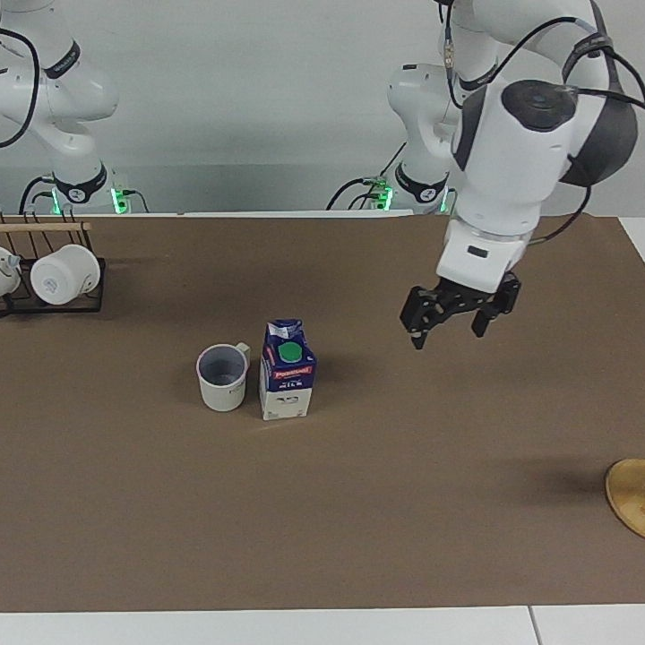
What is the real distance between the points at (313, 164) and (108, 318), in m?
1.110
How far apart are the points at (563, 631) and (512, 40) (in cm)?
80.8
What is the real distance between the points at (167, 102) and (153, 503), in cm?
127.3
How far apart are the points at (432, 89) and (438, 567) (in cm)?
89.4
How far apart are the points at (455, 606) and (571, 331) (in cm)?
59.0
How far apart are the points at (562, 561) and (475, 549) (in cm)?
12.8
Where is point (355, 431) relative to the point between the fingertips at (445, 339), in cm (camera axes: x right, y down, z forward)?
-9.3, 16.4, 18.3
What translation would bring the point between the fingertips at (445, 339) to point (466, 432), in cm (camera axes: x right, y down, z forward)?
9.8, 16.6, 18.2
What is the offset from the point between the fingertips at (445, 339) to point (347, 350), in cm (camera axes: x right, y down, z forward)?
-9.0, 3.1, 28.1
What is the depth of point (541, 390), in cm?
99.6
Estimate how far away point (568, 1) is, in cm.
64.5
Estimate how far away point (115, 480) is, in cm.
88.6
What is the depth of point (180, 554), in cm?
82.3
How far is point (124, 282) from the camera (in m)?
1.133
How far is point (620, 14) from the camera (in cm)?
152.9
